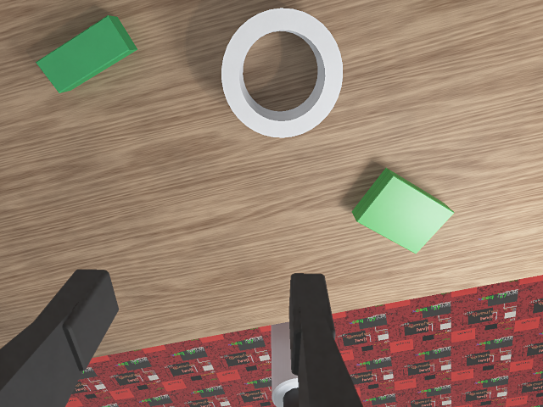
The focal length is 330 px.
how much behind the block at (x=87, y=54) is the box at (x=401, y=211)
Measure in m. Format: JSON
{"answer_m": 0.073}
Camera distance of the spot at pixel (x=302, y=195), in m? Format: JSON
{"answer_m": 0.399}
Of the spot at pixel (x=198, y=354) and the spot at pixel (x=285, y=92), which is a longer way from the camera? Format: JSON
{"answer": "spot at pixel (x=198, y=354)"}
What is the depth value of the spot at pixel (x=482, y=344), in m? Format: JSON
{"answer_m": 1.754}
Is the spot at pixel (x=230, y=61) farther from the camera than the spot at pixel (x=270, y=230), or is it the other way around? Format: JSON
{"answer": "spot at pixel (x=270, y=230)"}
